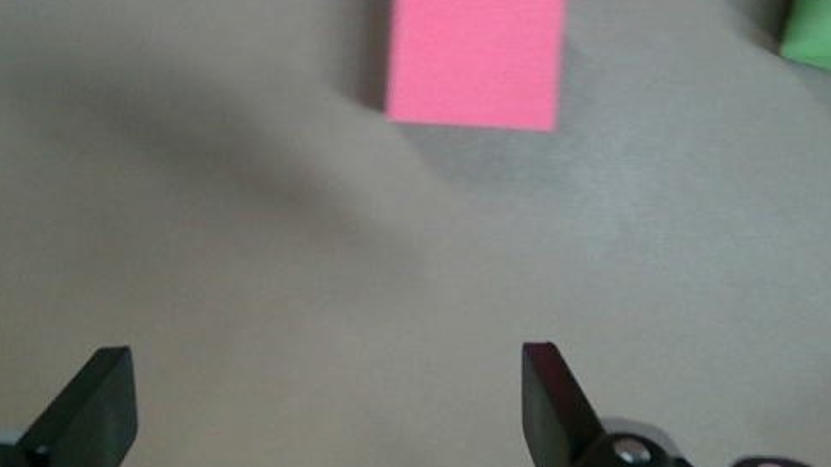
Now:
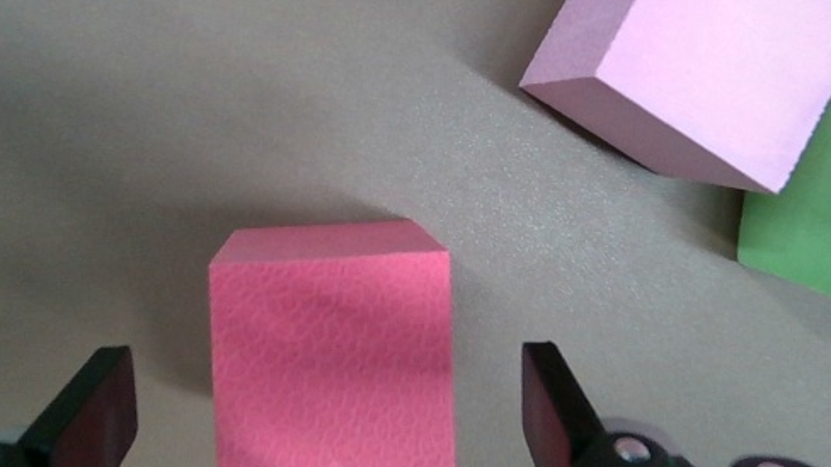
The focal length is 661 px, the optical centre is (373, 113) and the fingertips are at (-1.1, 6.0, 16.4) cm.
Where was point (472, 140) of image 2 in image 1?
out of view
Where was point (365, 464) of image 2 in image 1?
[492, 105]
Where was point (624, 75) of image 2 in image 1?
out of view
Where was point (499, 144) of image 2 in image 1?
out of view
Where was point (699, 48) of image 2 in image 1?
out of view
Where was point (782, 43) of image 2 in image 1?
out of view
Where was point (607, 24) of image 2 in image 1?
out of view
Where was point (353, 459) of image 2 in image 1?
[484, 101]
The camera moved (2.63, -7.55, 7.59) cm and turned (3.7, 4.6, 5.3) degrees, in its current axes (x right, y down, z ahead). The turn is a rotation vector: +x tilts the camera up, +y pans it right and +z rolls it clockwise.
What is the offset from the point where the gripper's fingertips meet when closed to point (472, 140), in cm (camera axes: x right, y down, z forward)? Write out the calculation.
In image 1: out of view, so can't triangulate
Depth by eye ≈ 22.8 cm
Right of the camera = (x - centre x) * depth / focal length = (472 - 373) * 22.8 / 661 = 3.4 cm
Down from the camera = (y - centre y) * depth / focal length = (140 - 113) * 22.8 / 661 = 0.9 cm
Offset = (right, down, depth) - fingertips = (3.4, 0.9, 22.8) - (-1.1, 6.0, 16.4) = (4.5, -5.1, 6.4) cm
If I closed now, would that point be between the fingertips? no
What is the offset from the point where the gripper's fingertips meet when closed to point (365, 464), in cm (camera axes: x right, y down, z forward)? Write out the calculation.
In image 1: (492, 105)
Lens distortion: small
With the camera's turn undone = (492, 105) rotated by (-3.7, -4.6, -5.3) degrees = (439, 139)
Shift in y = 139 - 464 = -325 px
Pixels from centre = 139 - 113 = 26 px
Depth = (focal length * move down - pixels from centre * move ahead) / shift = (661 * (-7.55) - 26 * 7.59) / (-325) = (-4990.55 - 197.34) / (-325) = -5187.89 / (-325) = 16.0 cm
Right of the camera = (x - centre x) * depth / focal length = (365 - 373) * 16.0 / 661 = -0.2 cm
Down from the camera = (y - centre y) * depth / focal length = (464 - 113) * 16.0 / 661 = 8.5 cm
Offset = (right, down, depth) - fingertips = (-0.2, 8.5, 16.0) - (-1.1, 6.0, 16.4) = (0.9, 2.5, -0.4) cm
If I closed now, would that point be between the fingertips? no
